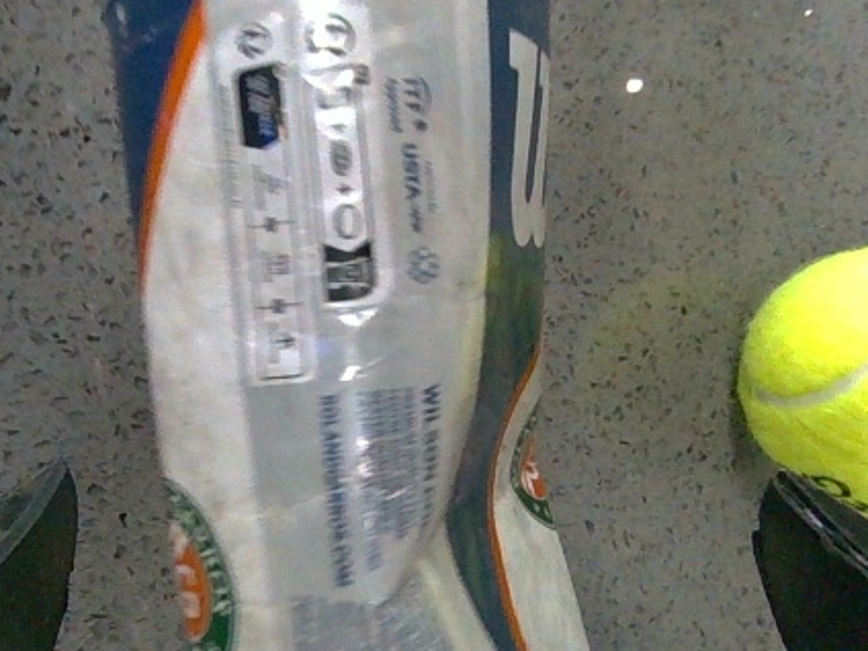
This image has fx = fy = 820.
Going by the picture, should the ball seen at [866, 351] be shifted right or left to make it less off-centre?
left
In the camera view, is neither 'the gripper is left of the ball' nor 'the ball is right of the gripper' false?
yes
